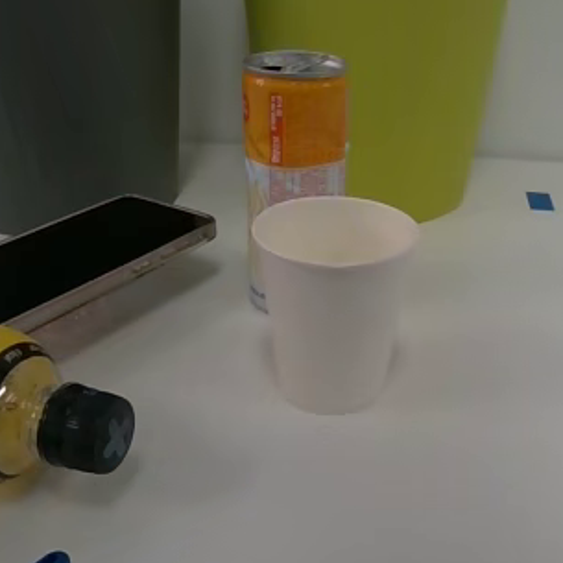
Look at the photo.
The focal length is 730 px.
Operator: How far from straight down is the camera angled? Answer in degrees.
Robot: 62°
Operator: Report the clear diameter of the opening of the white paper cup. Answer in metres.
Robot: 0.06 m
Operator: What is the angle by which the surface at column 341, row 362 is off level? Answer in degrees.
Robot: 80°
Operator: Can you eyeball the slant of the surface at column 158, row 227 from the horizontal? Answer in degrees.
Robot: 1°
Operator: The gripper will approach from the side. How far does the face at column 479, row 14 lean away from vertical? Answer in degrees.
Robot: 7°
